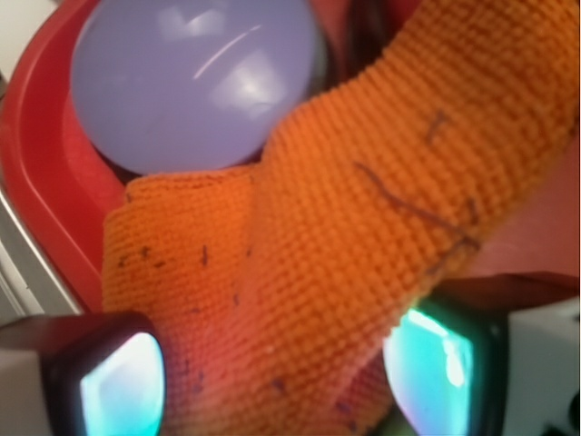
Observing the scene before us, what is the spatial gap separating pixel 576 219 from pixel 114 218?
0.468ft

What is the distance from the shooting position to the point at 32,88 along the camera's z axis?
0.350 ft

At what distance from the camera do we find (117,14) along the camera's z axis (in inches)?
3.09

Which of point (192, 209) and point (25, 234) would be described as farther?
point (25, 234)

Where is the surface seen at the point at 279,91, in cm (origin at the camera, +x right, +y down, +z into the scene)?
(0.1, -3.3, 7.4)

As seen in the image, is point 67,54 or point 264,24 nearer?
point 264,24

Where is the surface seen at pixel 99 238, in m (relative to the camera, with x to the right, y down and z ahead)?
(-0.063, 0.006, 0.105)

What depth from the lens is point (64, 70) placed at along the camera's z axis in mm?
113

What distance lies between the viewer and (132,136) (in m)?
0.076

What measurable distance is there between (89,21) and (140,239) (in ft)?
0.225

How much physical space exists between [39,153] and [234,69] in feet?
0.289

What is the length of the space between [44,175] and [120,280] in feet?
0.232

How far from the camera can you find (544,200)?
0.095 m

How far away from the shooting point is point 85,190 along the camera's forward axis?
0.115 metres

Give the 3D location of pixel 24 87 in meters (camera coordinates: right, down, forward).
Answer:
(-0.097, -0.052, 0.105)

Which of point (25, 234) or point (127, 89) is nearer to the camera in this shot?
point (127, 89)

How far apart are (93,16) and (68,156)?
58 mm

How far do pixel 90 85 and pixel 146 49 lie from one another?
0.019 m

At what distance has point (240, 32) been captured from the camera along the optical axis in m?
0.075

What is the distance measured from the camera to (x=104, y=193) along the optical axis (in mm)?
114

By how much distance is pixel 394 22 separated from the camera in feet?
0.246
